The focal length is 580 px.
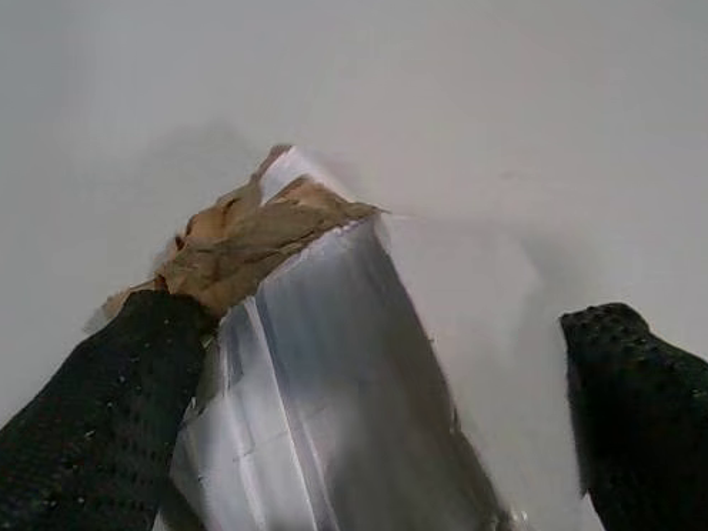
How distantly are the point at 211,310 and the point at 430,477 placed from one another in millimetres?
46

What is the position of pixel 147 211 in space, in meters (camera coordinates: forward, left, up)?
(0.110, 0.040, 0.010)

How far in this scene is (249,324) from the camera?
0.092 meters

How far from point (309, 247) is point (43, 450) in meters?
0.044

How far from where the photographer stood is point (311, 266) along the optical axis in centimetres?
8.5

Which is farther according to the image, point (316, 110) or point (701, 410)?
point (316, 110)

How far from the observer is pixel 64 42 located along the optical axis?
0.383 ft

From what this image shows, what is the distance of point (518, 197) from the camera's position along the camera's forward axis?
5.03 inches

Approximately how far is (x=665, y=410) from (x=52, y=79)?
4.73 inches

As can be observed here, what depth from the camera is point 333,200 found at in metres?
0.097

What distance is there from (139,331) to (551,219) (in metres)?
0.089

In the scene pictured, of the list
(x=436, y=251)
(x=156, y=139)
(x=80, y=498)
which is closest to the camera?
(x=80, y=498)

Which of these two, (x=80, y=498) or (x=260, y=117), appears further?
(x=260, y=117)

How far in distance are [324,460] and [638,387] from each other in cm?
4.2

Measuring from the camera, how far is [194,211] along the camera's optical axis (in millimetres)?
109

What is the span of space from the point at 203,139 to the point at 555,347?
7.5 cm

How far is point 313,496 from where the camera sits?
8.2 cm

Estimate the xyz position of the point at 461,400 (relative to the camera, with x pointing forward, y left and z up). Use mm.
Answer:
(71, -13, -17)

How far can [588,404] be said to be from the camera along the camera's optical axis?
80 millimetres

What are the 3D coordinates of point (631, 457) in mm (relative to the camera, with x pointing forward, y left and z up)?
(73, -34, -24)

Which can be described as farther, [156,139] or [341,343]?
[156,139]

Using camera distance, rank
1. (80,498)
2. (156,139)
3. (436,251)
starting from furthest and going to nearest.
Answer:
(156,139), (436,251), (80,498)

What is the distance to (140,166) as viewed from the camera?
4.43 inches
